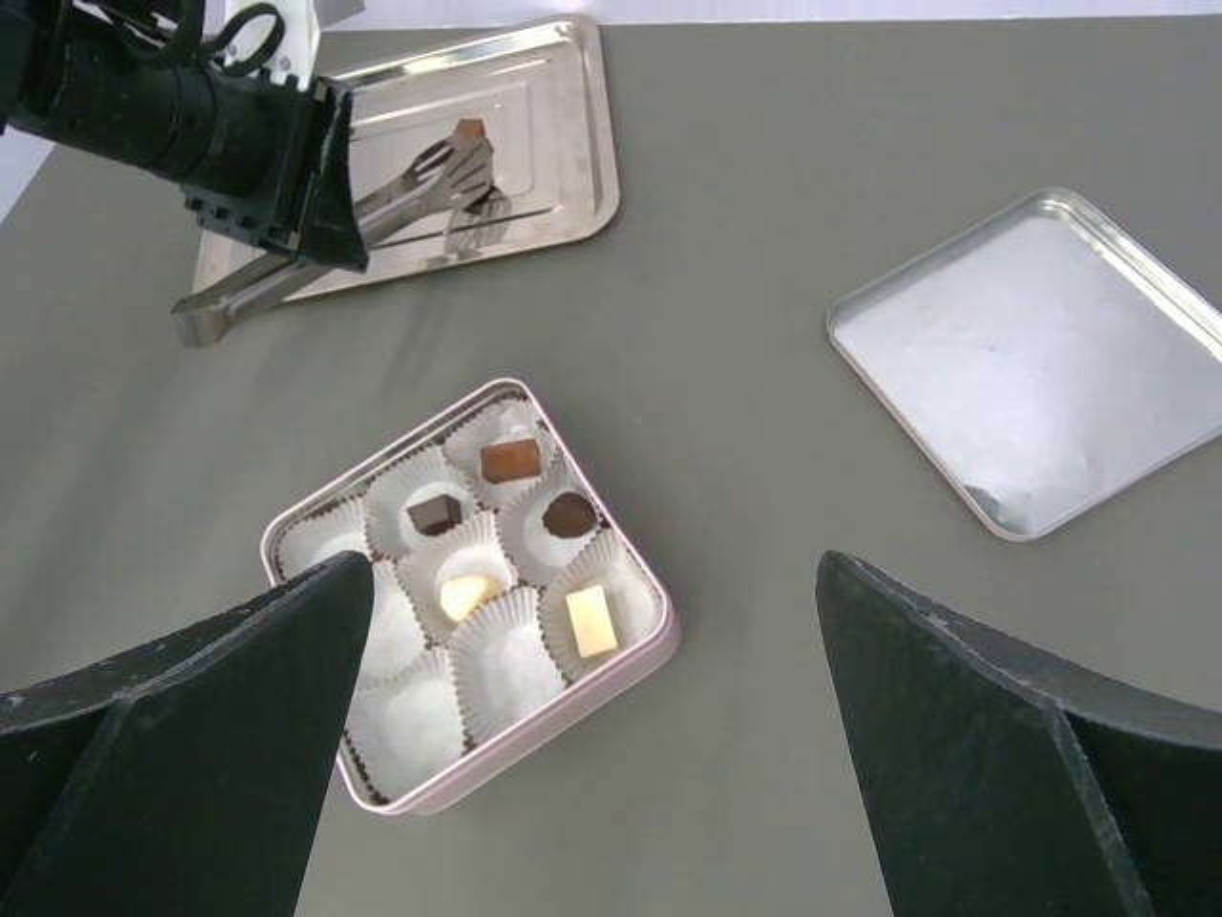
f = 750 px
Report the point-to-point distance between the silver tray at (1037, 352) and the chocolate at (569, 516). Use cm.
roughly 29.6 cm
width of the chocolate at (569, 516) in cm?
Roughly 2.8 cm.
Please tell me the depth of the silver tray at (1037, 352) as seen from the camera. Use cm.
I'd say 44.5 cm.
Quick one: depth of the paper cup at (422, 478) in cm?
Around 45.7 cm.
